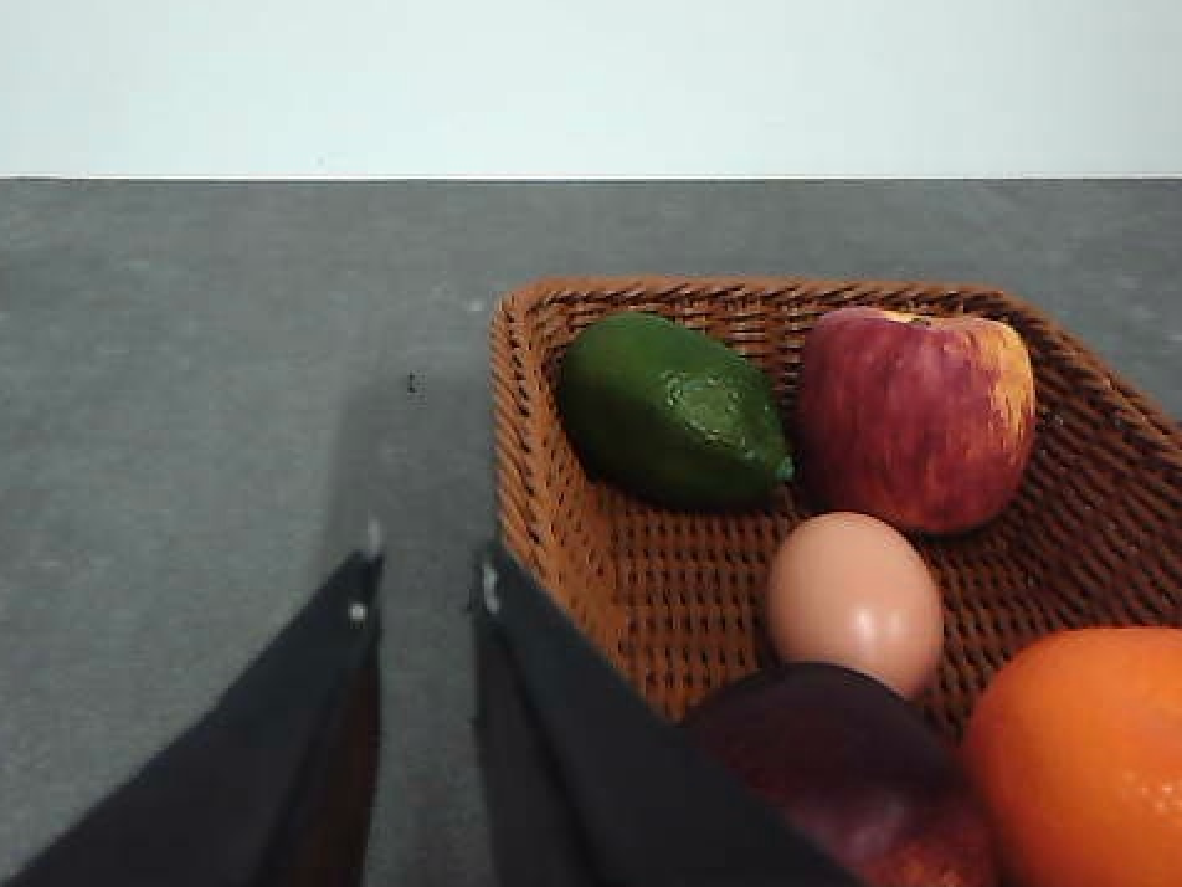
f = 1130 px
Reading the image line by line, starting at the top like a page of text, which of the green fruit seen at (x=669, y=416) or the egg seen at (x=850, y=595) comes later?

the egg

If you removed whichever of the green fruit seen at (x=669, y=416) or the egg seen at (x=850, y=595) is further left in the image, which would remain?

the egg

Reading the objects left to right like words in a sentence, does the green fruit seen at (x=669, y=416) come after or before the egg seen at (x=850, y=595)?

before

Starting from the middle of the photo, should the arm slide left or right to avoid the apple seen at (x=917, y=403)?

left

